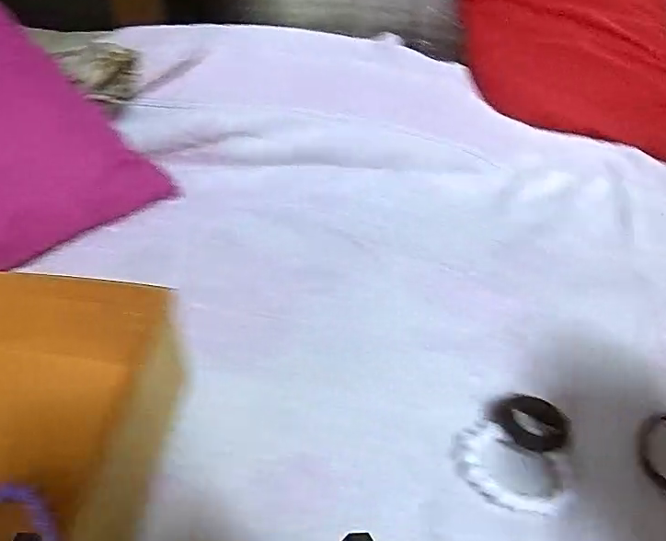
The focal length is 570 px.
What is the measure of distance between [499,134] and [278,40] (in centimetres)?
27.2

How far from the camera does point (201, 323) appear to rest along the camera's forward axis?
1.080 ft

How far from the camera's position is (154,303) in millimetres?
251

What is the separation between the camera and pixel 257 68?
58.3cm

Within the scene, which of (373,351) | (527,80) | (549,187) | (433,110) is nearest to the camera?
(373,351)

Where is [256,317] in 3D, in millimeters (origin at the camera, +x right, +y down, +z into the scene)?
(-46, 29, 338)

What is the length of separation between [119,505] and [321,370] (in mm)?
138

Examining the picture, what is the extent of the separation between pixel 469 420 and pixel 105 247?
0.931ft

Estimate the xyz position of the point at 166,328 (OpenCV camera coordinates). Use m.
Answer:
(-0.074, 0.025, 0.243)

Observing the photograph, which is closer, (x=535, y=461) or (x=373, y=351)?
(x=535, y=461)

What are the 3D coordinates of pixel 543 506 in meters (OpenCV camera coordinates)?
(0.109, 0.106, 0.248)

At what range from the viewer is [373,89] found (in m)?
0.593

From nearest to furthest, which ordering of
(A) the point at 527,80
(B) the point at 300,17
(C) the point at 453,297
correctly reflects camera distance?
1. (C) the point at 453,297
2. (A) the point at 527,80
3. (B) the point at 300,17

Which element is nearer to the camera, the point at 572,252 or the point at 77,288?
the point at 77,288

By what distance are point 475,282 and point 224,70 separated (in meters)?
0.354

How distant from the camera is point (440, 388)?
30.3 cm

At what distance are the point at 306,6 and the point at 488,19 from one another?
1.111ft

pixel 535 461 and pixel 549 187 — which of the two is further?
pixel 549 187

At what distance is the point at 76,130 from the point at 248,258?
18.2cm

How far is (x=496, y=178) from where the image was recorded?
0.545 m

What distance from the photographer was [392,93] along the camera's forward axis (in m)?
0.595

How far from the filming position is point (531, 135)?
2.101 feet

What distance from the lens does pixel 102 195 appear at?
420 mm
